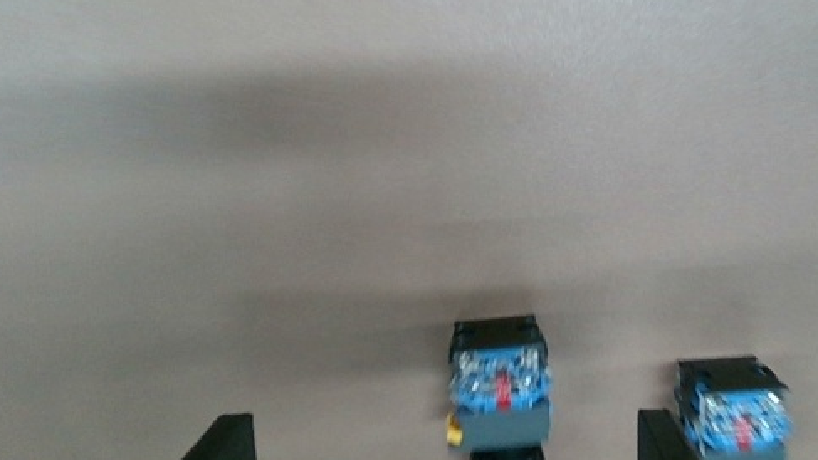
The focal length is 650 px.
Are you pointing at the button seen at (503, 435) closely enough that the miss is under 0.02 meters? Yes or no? No
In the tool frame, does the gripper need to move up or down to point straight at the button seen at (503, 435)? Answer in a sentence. Go down.
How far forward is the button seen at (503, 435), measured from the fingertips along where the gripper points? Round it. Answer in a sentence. The button seen at (503, 435) is 0.06 meters ahead.
